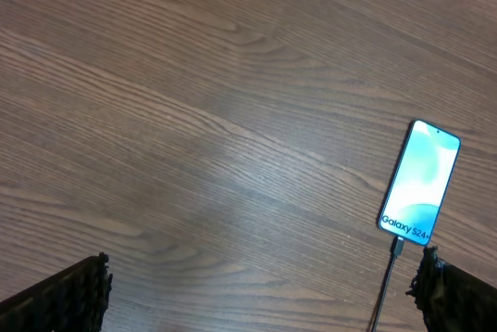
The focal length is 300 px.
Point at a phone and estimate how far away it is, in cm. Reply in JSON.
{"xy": [421, 179], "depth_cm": 39.9}
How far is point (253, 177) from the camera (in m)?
0.376
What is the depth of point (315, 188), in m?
0.387
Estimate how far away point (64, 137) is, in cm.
34.9
